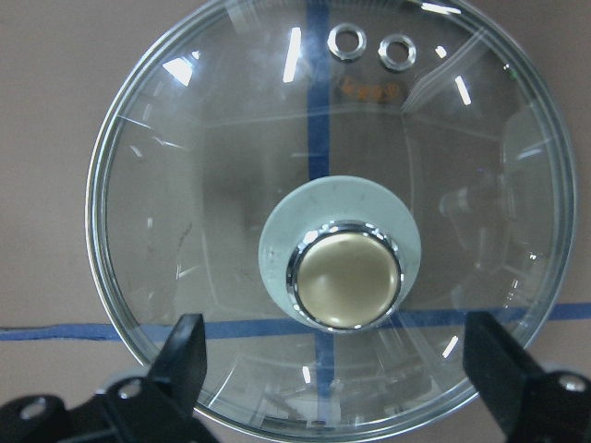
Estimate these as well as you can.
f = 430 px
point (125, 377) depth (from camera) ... 23.2 cm
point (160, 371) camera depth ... 10.9 cm
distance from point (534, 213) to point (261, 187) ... 13.8 cm
